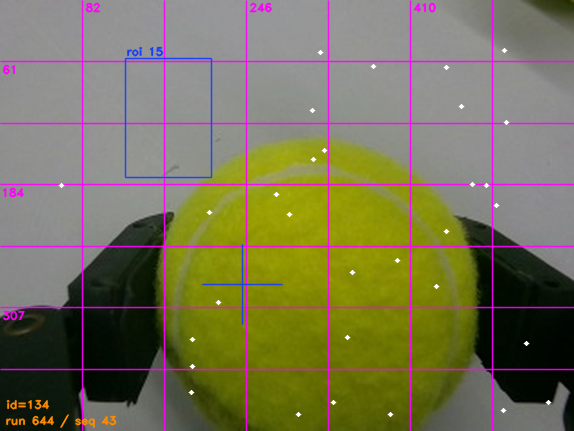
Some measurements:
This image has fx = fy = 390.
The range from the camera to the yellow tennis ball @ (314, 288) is 5.9 cm.
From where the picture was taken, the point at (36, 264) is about 12.1 cm away.
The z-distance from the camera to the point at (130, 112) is 14.0 cm.
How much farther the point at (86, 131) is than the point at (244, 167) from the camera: 6.4 cm.
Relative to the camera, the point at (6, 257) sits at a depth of 12.1 cm.
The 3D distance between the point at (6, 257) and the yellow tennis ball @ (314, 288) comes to 11.3 cm.
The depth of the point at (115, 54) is 14.8 cm.
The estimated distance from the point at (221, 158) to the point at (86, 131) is 5.0 cm.
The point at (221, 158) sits 13.5 cm from the camera.
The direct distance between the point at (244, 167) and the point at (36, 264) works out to 9.0 cm.
